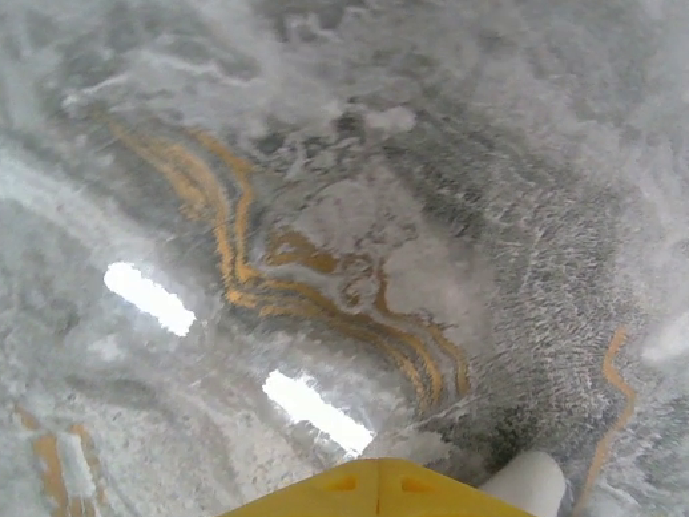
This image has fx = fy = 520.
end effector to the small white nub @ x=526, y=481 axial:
12 millimetres
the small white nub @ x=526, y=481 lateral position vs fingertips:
31 millimetres to the right
